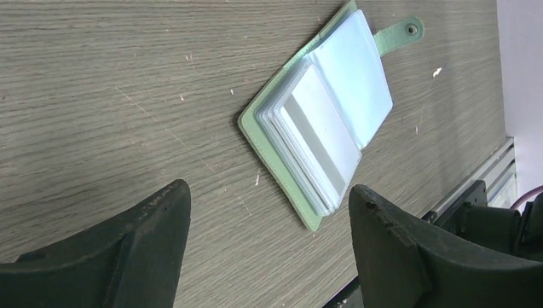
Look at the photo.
Q1. the depth at the spot at pixel (444, 217)?
A) 17 inches
B) 34 inches
A1. A)

Q2. Which lies at the greater depth: the spot at pixel (212, 36) or the spot at pixel (443, 159)?
A) the spot at pixel (212, 36)
B) the spot at pixel (443, 159)
A2. B)

Q3. Camera distance of the spot at pixel (151, 284)? No need to be exact.
A3. 4 inches

Q4. camera to the spot at pixel (100, 101) distance pls
A) 10 inches
B) 3 inches
C) 7 inches
D) 5 inches
A4. C)

Q5. Depth to the spot at pixel (317, 266), please.
A) 6 inches
B) 11 inches
A5. B)

Q6. the depth at the spot at pixel (482, 208)?
A) 18 inches
B) 84 inches
C) 30 inches
D) 50 inches
A6. A)

